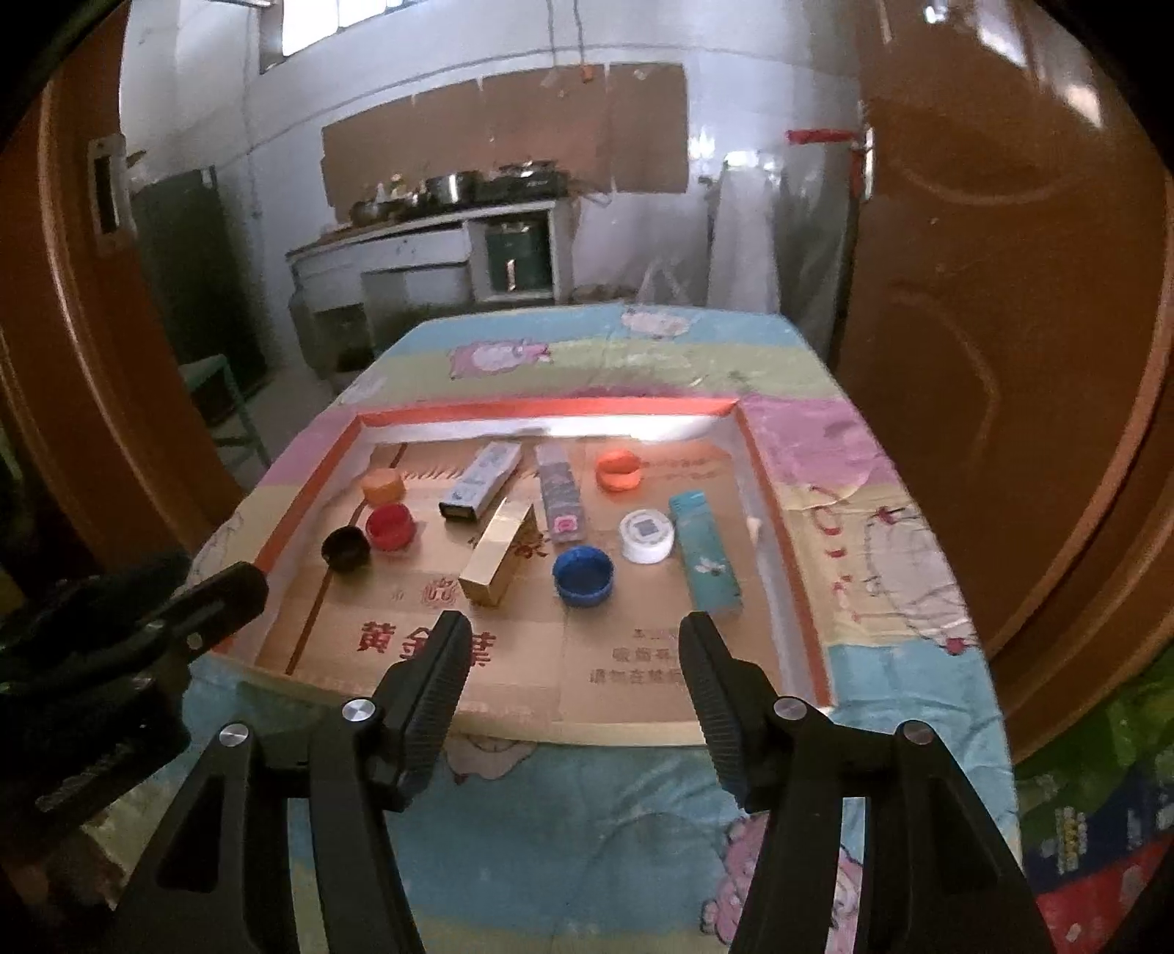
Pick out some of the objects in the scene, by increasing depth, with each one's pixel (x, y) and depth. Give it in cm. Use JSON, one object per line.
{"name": "teal small box", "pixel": [715, 588], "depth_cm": 21.2}
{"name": "gold small box", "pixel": [485, 580], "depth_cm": 21.5}
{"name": "blue bottle cap", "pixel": [583, 575], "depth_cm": 22.5}
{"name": "white bottle cap", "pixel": [647, 536], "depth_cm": 23.7}
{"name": "gray small box", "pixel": [564, 511], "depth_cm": 24.1}
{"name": "black bottle cap", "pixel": [346, 549], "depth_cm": 24.5}
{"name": "red bottle cap", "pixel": [389, 527], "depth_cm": 25.2}
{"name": "white small box", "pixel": [475, 491], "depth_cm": 27.0}
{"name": "orange bottle cap", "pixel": [379, 486], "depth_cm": 28.6}
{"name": "metal cooking pot", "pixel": [407, 203], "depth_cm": 137.6}
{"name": "metal cooking pot", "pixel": [454, 190], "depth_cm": 138.7}
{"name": "metal cooking pot", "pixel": [369, 212], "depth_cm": 142.9}

